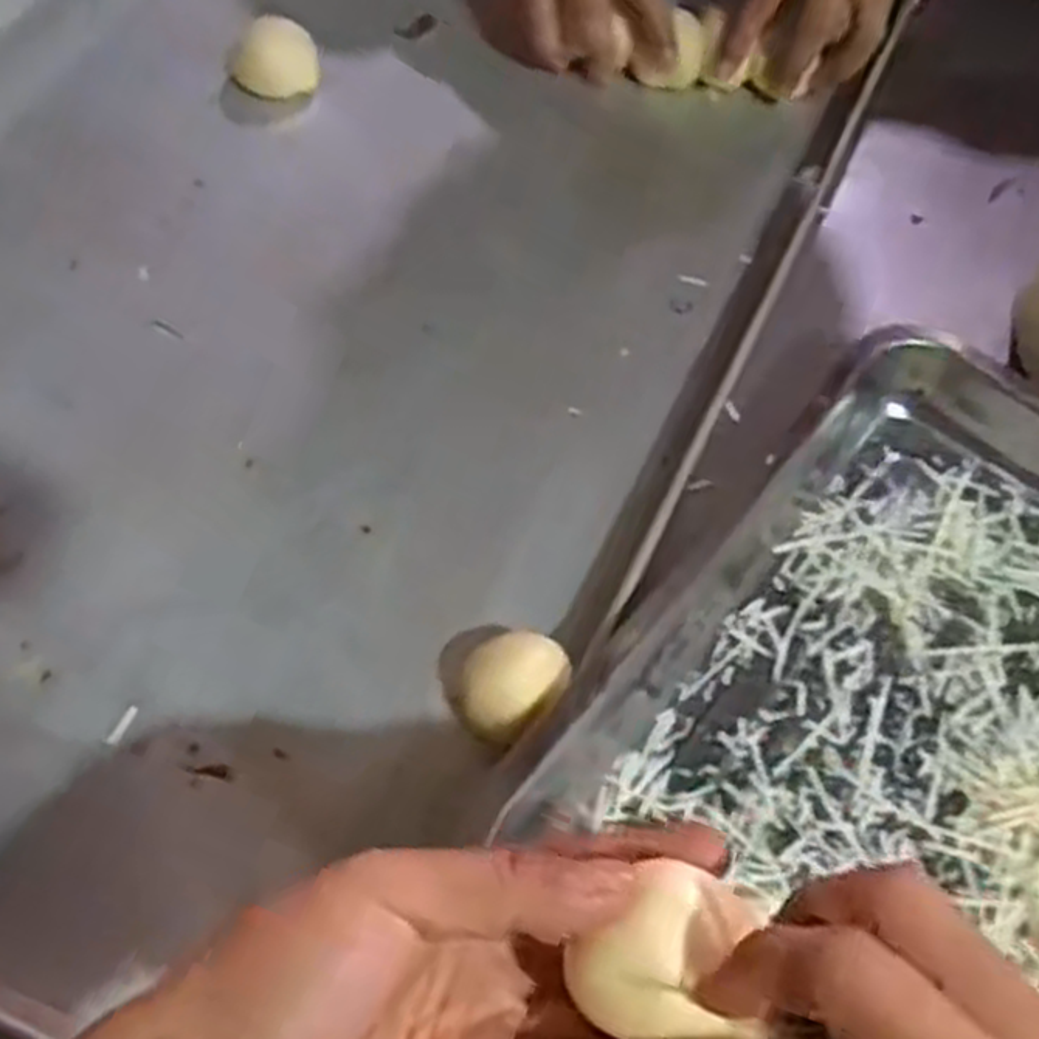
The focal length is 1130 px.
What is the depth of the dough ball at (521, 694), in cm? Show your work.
Edges: (465, 725), (553, 639)
Real size: about 4.9 cm
Size in pixels = sqrt((553 - 465)^2 + (725 - 639)^2) = 123 px
Distance = focal length * real size / size in pixels = 1130 * 4.9 / 123 = 45.0 cm
